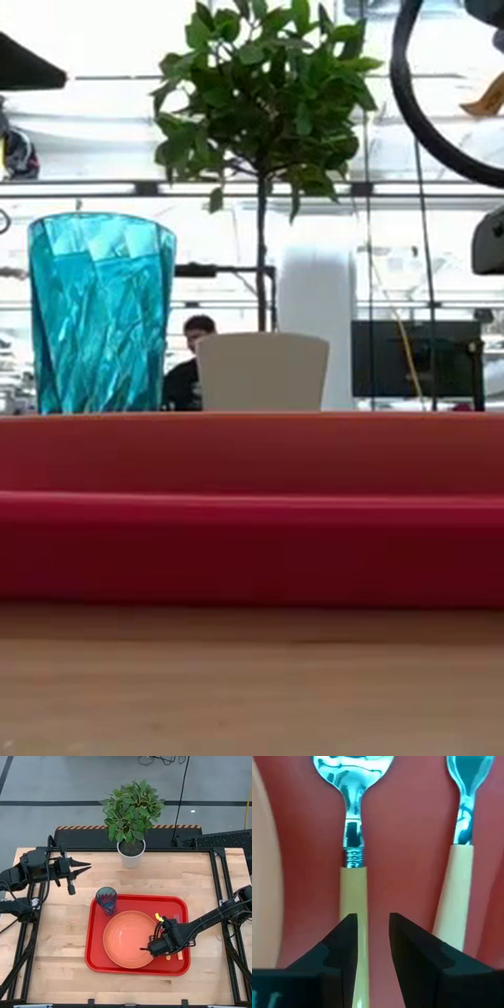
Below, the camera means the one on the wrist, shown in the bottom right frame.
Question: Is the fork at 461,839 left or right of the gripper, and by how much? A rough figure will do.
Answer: To be in line with the fork at 461,839, the fingertips should slide 0.05 m right.

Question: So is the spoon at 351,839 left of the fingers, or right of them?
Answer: Measured against the claw, the spoon at 351,839 lies left.

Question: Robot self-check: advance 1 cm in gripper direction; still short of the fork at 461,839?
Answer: yep

